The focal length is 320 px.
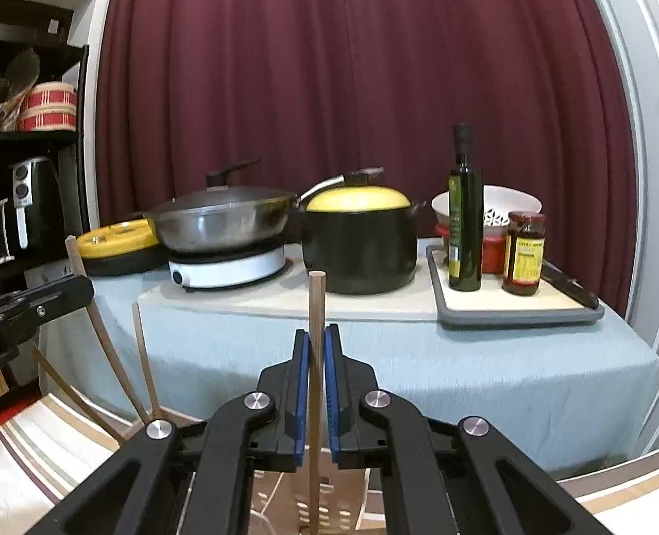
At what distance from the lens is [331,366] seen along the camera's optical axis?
0.317 feet

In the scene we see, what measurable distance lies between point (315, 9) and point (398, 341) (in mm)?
954

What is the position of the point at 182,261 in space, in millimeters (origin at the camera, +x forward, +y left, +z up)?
(548, 276, 10)

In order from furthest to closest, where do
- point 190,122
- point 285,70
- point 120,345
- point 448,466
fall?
point 190,122
point 285,70
point 120,345
point 448,466

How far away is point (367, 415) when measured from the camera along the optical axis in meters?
0.077

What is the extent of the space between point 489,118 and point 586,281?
1.627 feet

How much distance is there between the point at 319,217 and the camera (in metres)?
0.523

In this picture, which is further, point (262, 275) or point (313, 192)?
point (313, 192)

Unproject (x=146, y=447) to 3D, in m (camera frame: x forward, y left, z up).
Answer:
(0.056, 0.042, -0.043)

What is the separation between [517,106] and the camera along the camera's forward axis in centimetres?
66.1

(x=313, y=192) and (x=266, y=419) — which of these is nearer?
(x=266, y=419)

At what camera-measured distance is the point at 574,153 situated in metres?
0.594

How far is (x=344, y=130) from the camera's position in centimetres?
85.0

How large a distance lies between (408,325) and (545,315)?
0.688 ft

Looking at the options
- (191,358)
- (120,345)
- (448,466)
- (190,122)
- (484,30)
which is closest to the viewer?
(448,466)

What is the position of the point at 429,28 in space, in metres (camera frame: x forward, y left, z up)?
(0.661, -0.289, 0.662)

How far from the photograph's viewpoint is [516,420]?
0.335 metres

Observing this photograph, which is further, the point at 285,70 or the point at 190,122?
the point at 190,122

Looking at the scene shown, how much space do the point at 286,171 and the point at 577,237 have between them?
2.782ft

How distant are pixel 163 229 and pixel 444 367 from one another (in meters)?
0.524

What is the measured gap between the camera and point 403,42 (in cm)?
68.9

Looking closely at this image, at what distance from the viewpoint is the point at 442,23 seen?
0.651 meters

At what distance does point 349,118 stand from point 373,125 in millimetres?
85
